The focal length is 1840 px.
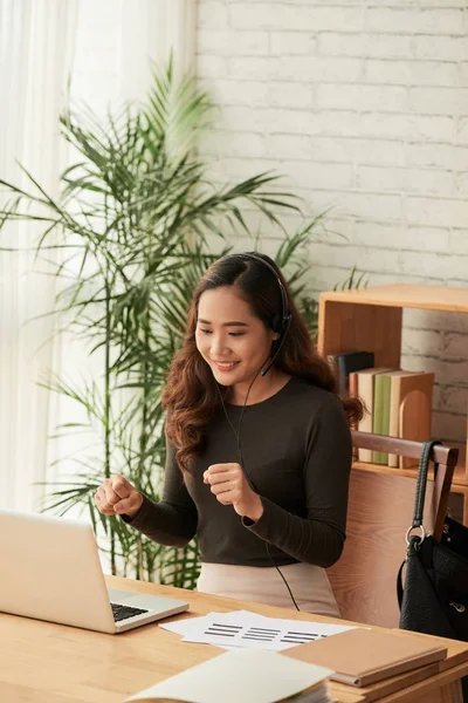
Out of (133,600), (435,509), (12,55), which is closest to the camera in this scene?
(133,600)

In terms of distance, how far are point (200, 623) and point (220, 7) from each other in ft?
11.6

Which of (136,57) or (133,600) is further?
(136,57)

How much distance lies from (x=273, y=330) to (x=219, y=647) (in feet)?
3.70

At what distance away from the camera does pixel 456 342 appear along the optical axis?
5629 mm

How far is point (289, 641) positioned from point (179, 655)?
7.7 inches

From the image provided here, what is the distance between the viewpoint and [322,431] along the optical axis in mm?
3836

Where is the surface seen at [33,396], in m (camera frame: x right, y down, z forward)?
(-0.62, 0.14, 5.64)

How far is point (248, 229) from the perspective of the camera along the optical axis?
6.22m

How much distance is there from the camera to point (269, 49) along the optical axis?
6.09 m

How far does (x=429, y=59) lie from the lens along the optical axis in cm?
562

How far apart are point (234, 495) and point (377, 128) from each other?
2737 mm

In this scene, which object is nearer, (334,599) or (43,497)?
(334,599)

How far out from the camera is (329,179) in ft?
19.5

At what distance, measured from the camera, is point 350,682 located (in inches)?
104

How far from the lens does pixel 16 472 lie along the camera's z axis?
563cm

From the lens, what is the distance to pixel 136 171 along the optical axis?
19.4 ft

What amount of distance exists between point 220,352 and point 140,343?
80.6 inches

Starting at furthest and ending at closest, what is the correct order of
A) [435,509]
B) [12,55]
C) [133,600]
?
1. [12,55]
2. [435,509]
3. [133,600]

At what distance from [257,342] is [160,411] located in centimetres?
212

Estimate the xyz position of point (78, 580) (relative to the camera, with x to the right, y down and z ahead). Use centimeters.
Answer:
(-25, 38, 302)

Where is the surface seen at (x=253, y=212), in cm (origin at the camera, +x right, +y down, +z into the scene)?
(7, -47, 620)
